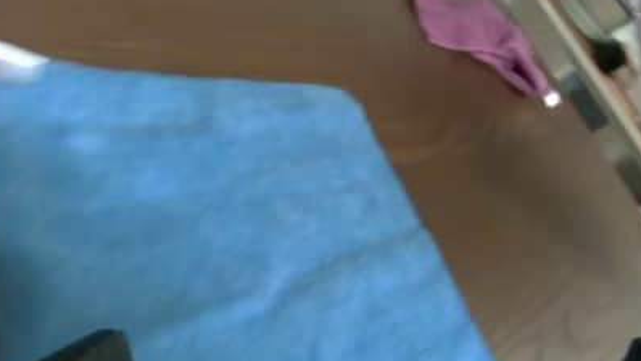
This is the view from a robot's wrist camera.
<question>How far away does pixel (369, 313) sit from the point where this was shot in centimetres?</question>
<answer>Estimated at 31.7 centimeters.</answer>
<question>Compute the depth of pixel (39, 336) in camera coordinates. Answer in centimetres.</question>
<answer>Estimated at 20.7 centimeters.</answer>
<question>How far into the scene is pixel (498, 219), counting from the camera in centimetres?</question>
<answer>It's about 48.2 centimeters away.</answer>
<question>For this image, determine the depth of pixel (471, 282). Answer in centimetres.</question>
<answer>Approximately 40.3 centimeters.</answer>
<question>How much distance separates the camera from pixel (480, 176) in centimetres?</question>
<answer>Roughly 50.5 centimeters from the viewpoint.</answer>
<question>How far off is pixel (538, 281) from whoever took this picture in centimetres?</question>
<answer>Around 47.2 centimeters.</answer>
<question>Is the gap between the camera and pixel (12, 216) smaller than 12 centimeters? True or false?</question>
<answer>false</answer>
